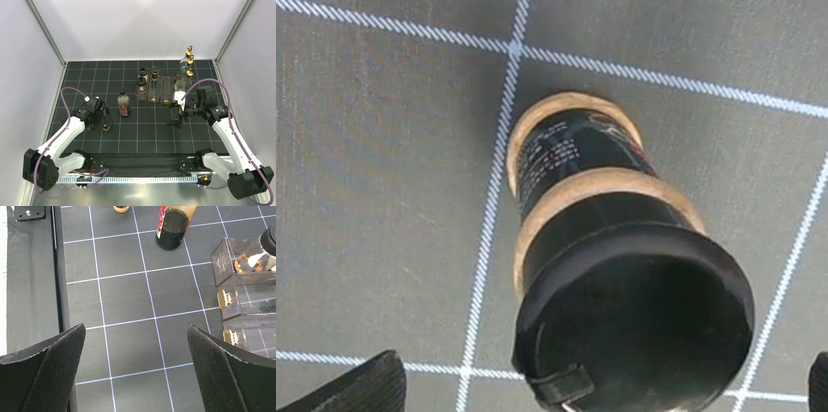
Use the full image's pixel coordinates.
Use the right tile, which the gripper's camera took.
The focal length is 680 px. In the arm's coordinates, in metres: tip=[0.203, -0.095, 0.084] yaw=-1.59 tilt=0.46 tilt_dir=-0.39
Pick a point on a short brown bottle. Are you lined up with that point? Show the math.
Short brown bottle: at (624, 303)
Spot straight below the gripper: (565, 244)
Gap right in the picture ≈ -0.002 m
Gap up in the picture ≈ 0.032 m, ignoring height (the point only appears below the landing spot because of the viewpoint)
Picture right, in the arm's axes = (cos(yaw), sin(yaw)) = (cos(-1.59), sin(-1.59)) = (-0.019, -1.000)
Picture up, in the arm's axes = (-sin(yaw), cos(yaw)) = (1.000, -0.019)
Move = gap right * picture right + gap up * picture up = -0.002 * (-0.019, -1.000) + 0.032 * (1.000, -0.019) = (0.032, 0.001) m
Goal = tip + move = (0.203, -0.095) + (0.032, 0.001) = (0.235, -0.094) m
Length of the move = sqrt(0.032^2 + 0.001^2) = 0.032 m
Lined up (within 0.02 m)? 0.032 >= 0.02, so no
